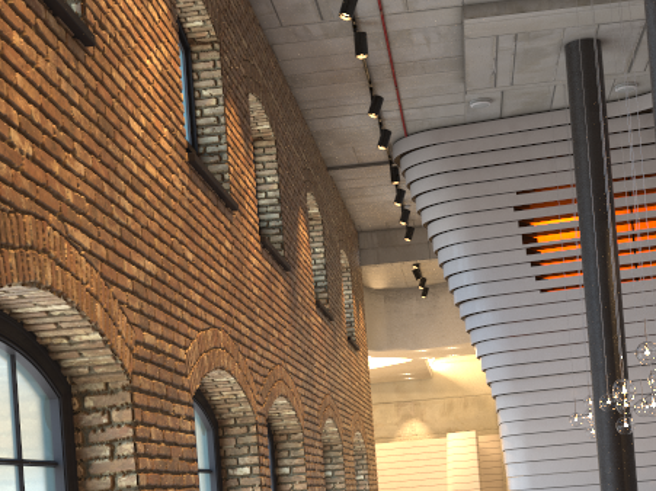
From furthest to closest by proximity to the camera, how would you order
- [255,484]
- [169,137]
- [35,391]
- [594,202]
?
1. [594,202]
2. [255,484]
3. [169,137]
4. [35,391]

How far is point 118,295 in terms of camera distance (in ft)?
21.4

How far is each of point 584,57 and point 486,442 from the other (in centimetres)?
2237

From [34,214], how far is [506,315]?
11692 mm

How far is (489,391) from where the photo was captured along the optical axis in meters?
36.8

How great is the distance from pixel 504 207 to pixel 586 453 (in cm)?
331

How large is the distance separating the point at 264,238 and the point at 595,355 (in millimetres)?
3830

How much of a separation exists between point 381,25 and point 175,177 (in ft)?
17.9

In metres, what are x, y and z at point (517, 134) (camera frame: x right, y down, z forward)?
(2.38, -1.37, 16.59)

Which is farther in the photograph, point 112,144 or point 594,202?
point 594,202

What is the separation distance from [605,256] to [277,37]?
396cm

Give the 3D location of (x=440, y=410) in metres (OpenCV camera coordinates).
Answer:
(3.24, 4.74, 36.87)

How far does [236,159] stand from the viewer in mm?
10648

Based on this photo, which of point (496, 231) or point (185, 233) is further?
point (496, 231)

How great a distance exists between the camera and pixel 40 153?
5.57 meters

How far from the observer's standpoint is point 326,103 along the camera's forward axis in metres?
15.5

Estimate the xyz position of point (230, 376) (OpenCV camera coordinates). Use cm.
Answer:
(-72, 97, 946)

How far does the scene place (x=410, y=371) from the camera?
34.3 m

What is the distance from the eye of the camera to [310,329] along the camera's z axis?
48.3 feet

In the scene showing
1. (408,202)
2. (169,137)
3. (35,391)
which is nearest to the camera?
(35,391)

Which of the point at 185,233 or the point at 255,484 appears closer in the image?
the point at 185,233

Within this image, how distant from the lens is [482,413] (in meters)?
36.7

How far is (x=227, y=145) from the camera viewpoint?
10325mm
